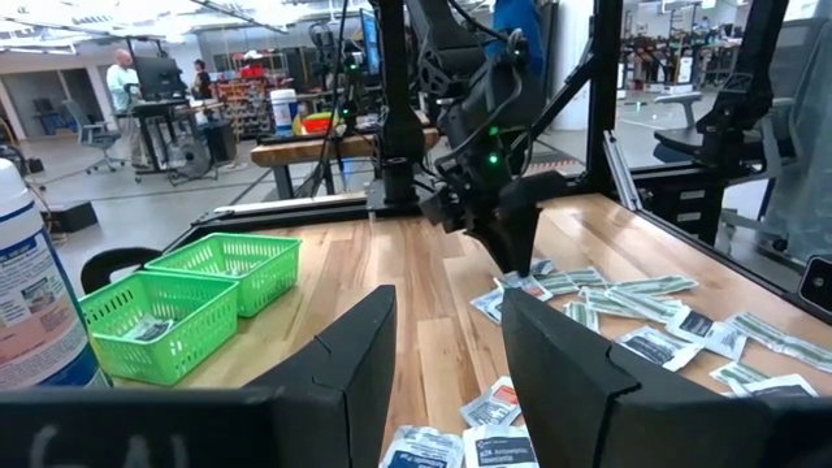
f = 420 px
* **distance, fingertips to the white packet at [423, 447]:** 22.2 cm
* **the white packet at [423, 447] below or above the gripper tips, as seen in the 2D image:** below
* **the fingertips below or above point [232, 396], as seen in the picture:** above
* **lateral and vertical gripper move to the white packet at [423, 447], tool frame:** 0.7 cm to the left, 18.1 cm down
